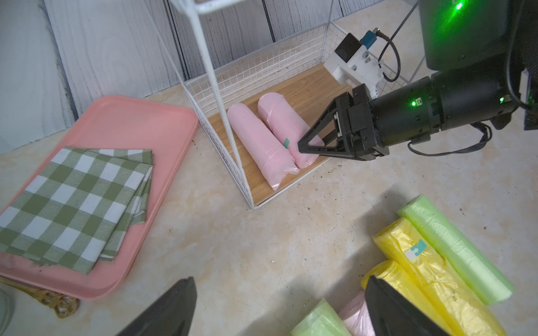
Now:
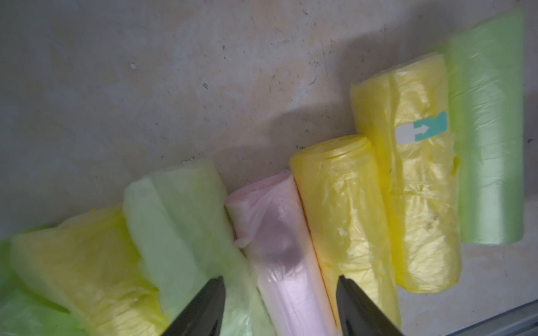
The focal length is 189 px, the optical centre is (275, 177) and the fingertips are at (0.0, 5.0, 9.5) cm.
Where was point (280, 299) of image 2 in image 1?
out of view
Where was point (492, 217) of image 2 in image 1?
[490, 280]
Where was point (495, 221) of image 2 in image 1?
[494, 281]
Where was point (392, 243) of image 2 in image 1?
[443, 318]
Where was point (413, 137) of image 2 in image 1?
[414, 255]
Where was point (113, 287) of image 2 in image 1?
out of view
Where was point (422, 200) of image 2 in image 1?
[440, 284]
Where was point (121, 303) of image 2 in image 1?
out of view
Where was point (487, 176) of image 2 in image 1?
[466, 259]
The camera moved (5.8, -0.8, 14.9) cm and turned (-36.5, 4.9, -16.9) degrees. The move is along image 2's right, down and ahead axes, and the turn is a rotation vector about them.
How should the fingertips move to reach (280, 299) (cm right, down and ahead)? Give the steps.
Same point in image 1: out of view, so can't triangulate
Estimated depth ≈ 11.8 cm
Right of the camera ≈ 0.3 cm
Down from the camera ≈ 7.1 cm
From the fingertips = (right, down, depth) - fingertips = (0.3, 7.1, 11.8) - (0.0, 5.0, 9.5) = (0.3, 2.1, 2.3) cm
Between the fingers? no
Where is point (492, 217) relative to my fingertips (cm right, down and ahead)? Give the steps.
Same point in image 1: (490, 280)
Lens distortion: small, but non-square pixels can throw off triangulation
Estimated depth ≈ 11.9 cm
Right of the camera ≈ 13.7 cm
Down from the camera ≈ 2.3 cm
From the fingertips = (right, down, depth) - fingertips = (13.7, 2.3, 11.9) - (0.0, 5.0, 9.5) = (13.7, -2.7, 2.4) cm
Between the fingers? no
